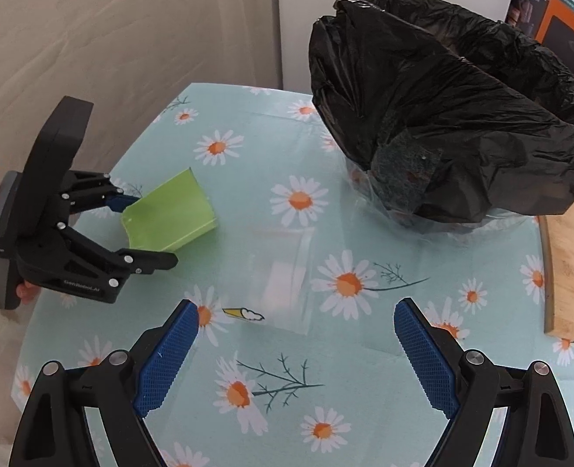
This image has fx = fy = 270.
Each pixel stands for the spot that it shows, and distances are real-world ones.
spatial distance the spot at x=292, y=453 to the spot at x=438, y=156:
0.23 m.
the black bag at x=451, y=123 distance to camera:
0.11 m.
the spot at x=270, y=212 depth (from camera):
0.27 m.
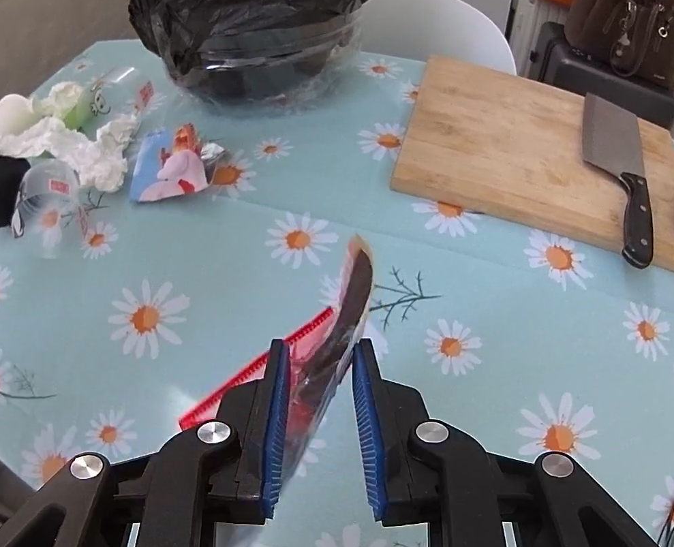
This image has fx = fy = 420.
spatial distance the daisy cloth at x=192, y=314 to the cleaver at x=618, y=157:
0.44 m.
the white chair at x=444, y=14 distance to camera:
0.51 m.
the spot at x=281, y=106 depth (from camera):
0.42 m.
